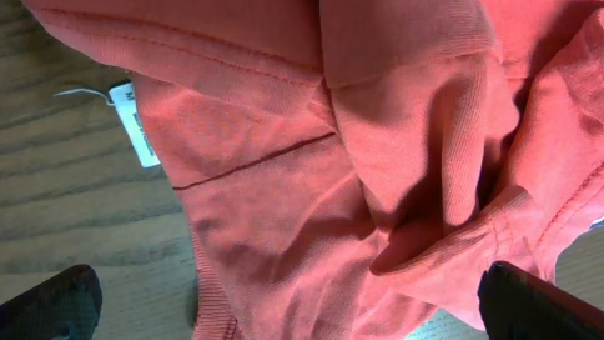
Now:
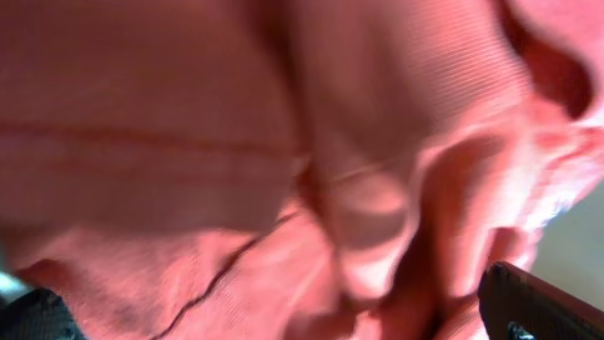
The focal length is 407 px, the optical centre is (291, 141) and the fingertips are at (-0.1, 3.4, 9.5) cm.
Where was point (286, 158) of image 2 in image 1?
[307, 71]
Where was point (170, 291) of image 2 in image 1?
[225, 154]
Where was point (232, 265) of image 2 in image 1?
[275, 156]
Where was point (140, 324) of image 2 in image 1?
[203, 168]
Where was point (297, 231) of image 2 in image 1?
[331, 148]
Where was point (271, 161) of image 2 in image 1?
[296, 71]
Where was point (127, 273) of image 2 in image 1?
[202, 135]
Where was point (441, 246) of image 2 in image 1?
[441, 180]
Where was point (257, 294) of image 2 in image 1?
[292, 182]
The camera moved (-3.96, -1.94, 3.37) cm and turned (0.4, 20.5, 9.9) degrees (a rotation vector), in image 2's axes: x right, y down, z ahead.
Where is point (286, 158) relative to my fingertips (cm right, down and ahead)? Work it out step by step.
Same point in image 1: (307, 71)
Lens distortion: small
Without the rotation = (307, 71) rotated by (-0.4, -20.5, -9.9) degrees = (144, 81)
Parallax in x = 144 - 286 = -142 px
Pixels from centre = 144 - 291 = -147 px
Depth = (focal length × move right - pixels from centre × move ahead) / parallax = (407 × (-3.96) - (-147) × 3.37) / (-142) = (-1611.72 - (-495.39)) / (-142) = -1116.33 / (-142) = 7.9 cm
Right of the camera = (x - centre x) × depth / focal length = (286 - 291) × 7.9 / 407 = -0.1 cm
Down from the camera = (y - centre y) × depth / focal length = (158 - 141) × 7.9 / 407 = 0.3 cm
Offset = (right, down, depth) - fingertips = (-0.1, 0.3, 7.9) - (-0.1, 3.4, 9.5) = (0.0, -3.1, -1.6) cm
Between the fingers? no
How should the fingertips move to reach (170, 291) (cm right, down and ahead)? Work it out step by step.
Same point in image 1: (225, 154)
Lens distortion: small
Without the rotation = (225, 154) rotated by (-0.4, -20.5, -9.9) degrees = (64, 185)
Parallax in x = 64 - 170 = -106 px
Pixels from centre = 64 - 291 = -227 px
Depth = (focal length × move right - pixels from centre × move ahead) / parallax = (407 × (-3.96) - (-227) × 3.37) / (-106) = (-1611.72 - (-764.99)) / (-106) = -846.73 / (-106) = 8.0 cm
Right of the camera = (x - centre x) × depth / focal length = (170 - 291) × 8.0 / 407 = -2.4 cm
Down from the camera = (y - centre y) × depth / focal length = (291 - 141) × 8.0 / 407 = 2.9 cm
Offset = (right, down, depth) - fingertips = (-2.4, 2.9, 8.0) - (-0.1, 3.4, 9.5) = (-2.3, -0.5, -1.5) cm
Between the fingers? maybe
